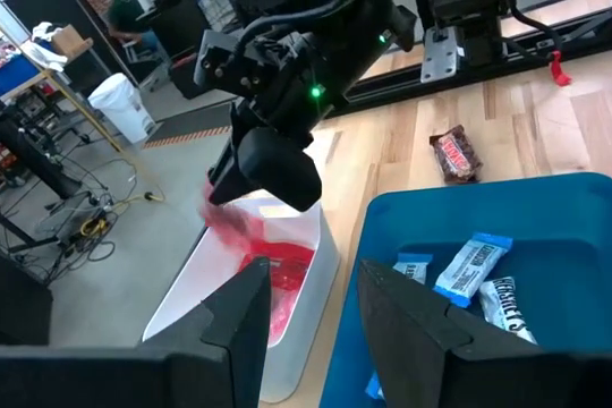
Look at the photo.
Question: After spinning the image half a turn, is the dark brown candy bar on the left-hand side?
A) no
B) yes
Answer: B) yes

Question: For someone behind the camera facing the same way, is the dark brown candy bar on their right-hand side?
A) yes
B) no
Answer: A) yes

